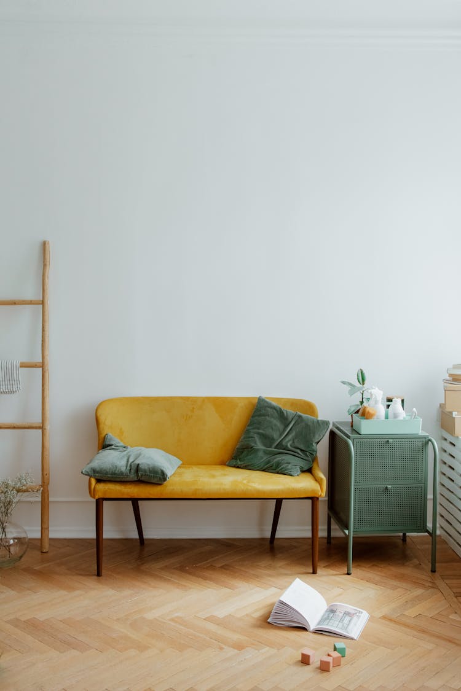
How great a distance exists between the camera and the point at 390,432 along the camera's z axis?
351cm

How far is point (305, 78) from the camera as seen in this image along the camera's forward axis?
3.86m

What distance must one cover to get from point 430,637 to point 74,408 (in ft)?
7.57

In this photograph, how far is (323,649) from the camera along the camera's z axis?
8.43 ft

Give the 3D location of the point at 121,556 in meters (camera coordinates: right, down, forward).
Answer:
(-0.61, 1.18, 3.59)

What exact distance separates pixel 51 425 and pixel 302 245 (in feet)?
6.15

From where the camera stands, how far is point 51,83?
3.81 m

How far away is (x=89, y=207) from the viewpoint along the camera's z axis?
151 inches

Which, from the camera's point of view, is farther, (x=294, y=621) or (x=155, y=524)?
(x=155, y=524)

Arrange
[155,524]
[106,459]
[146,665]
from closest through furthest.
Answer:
1. [146,665]
2. [106,459]
3. [155,524]

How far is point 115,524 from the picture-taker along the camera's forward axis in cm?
390

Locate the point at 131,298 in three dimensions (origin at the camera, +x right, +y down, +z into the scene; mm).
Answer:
(-596, -286, 3867)

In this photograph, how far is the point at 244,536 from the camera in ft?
12.8

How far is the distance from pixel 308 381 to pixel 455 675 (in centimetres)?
187

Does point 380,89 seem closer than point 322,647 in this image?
No

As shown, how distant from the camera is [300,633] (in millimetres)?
2705

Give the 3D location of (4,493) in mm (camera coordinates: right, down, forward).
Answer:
(-1212, 795, 3436)

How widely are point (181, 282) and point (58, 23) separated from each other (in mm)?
1682

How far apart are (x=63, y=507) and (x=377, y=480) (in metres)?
1.88

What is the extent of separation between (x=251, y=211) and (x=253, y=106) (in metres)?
0.63

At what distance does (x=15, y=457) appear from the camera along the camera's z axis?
388cm

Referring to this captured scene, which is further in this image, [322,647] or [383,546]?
[383,546]

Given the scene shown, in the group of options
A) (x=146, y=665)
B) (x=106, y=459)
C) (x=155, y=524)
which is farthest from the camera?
(x=155, y=524)
